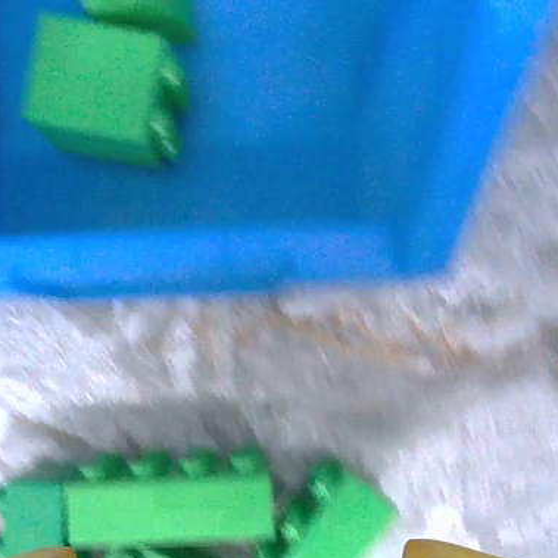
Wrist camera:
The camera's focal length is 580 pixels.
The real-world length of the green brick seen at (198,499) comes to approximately 6 cm.
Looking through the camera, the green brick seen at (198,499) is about 17 cm away.
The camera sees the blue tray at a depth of 20 cm.
